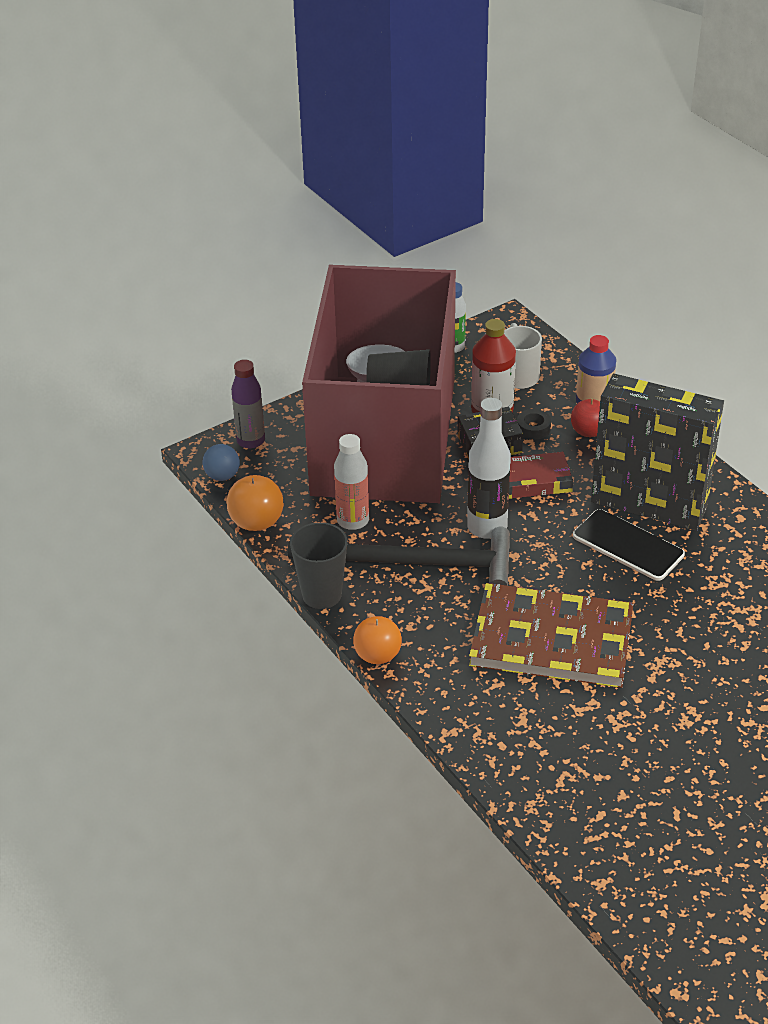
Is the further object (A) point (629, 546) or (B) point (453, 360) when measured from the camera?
(B) point (453, 360)

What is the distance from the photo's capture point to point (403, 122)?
3851 millimetres

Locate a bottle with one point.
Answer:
[493, 367]

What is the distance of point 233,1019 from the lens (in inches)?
100.14

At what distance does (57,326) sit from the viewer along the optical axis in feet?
12.800

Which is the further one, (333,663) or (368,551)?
(333,663)

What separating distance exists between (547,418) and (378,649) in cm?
57.9

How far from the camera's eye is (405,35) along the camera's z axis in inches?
145.90

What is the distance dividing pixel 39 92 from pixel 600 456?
294.4 cm

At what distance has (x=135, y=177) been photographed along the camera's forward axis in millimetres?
4397

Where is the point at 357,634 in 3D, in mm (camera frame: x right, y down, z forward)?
(-36, 166, 2201)

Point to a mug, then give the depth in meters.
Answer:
(525, 354), 2.618 meters

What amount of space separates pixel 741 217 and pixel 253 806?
7.185 feet

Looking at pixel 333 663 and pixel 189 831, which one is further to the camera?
pixel 333 663

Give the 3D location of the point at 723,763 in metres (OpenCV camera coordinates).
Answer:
(0.437, 0.324, 2.090)

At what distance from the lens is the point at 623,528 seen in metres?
2.404

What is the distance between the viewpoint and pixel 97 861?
2766mm

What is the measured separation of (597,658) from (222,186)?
2.514 meters

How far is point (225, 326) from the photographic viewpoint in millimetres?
3889
